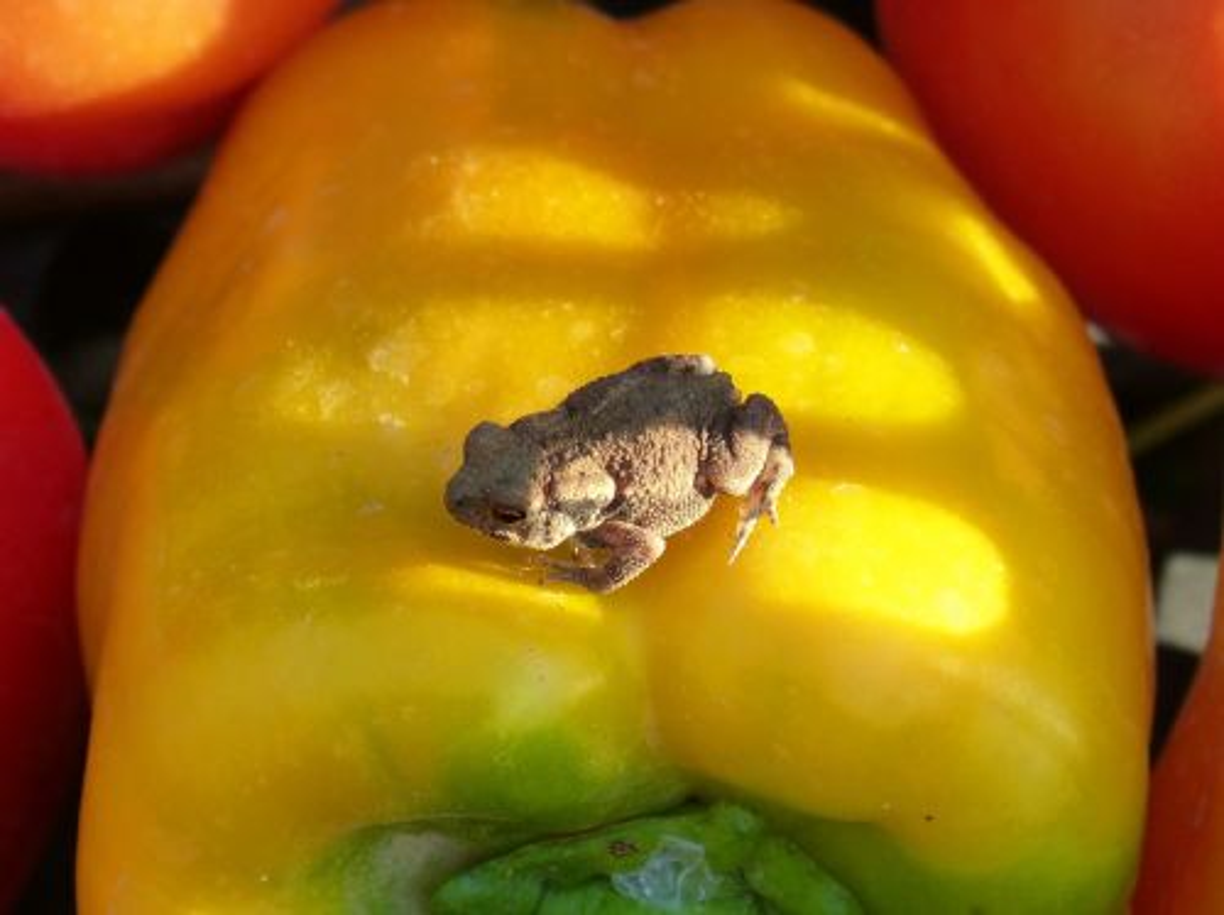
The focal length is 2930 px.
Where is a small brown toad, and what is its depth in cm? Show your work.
Position in the image: (625, 468)
Edges: (446, 507), (784, 429)
Size in the image = √((784 − 446)² + (507 − 429)²) = 347 px
Actual size ≈ 2.5 cm
Distance from the camera = focal length × actual size ÷ size in the image = 2930 × 2.5 ÷ 347 = 21.1 cm
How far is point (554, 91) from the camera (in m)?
0.243
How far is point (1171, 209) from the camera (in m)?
0.252
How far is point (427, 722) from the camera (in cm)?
20.6
